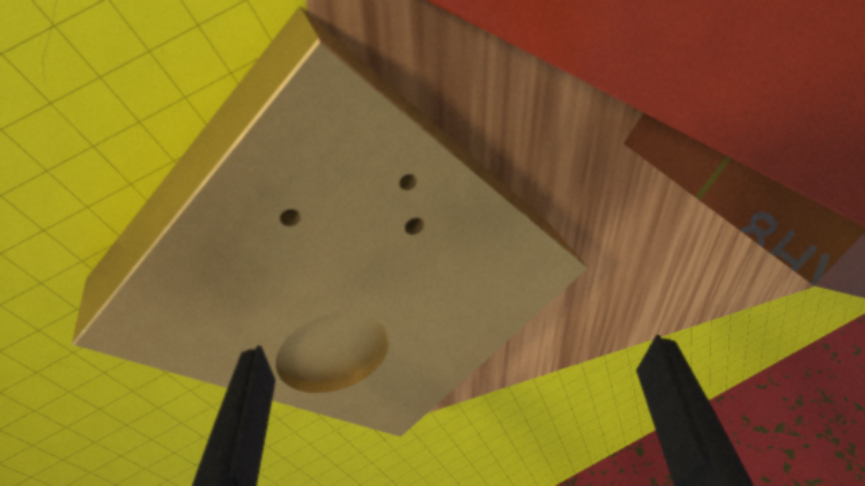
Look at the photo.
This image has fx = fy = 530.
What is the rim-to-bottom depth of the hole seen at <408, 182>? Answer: 5 millimetres
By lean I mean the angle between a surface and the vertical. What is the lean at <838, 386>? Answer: 0°
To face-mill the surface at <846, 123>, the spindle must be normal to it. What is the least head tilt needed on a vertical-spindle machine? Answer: 32°
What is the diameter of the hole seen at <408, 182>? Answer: 5 millimetres
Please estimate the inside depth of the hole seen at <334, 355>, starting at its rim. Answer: 5 millimetres
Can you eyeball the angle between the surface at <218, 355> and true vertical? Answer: 90°
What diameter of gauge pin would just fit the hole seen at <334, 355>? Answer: 35 millimetres
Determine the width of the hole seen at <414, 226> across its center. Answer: 6 millimetres
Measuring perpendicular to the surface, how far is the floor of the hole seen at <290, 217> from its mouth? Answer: 6 millimetres
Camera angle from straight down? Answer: 43°
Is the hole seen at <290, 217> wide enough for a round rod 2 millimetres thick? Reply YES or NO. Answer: YES
